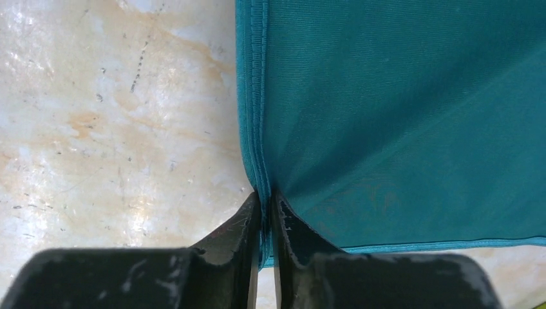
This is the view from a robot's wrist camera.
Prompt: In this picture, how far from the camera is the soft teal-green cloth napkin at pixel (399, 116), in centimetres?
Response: 13.1cm

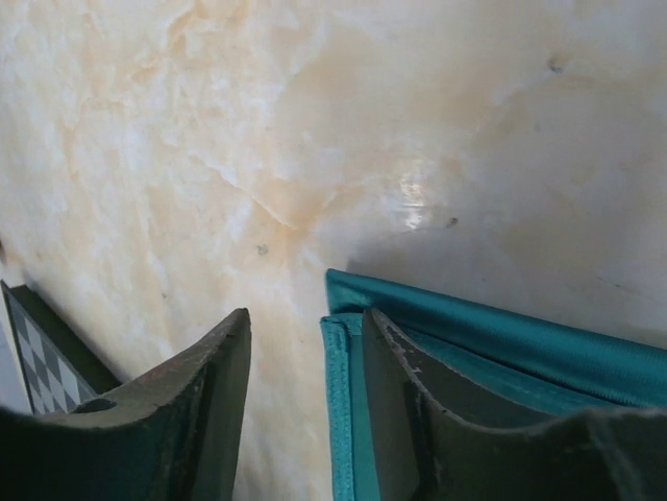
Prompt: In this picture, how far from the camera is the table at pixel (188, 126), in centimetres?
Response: 20.0cm

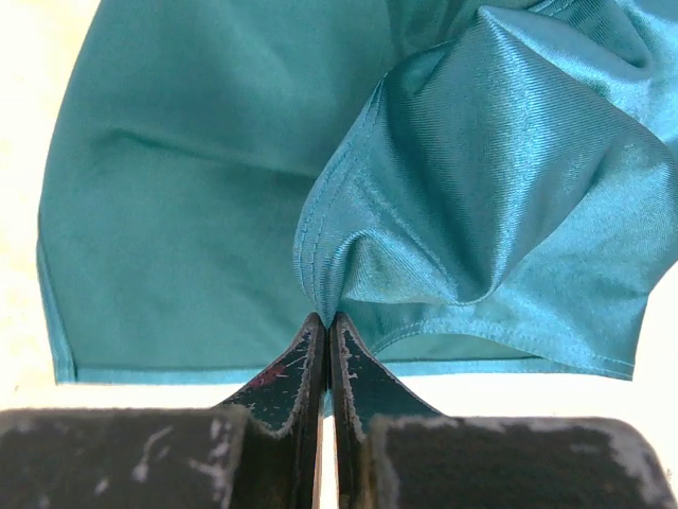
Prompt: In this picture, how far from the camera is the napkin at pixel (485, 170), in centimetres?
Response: 14.4cm

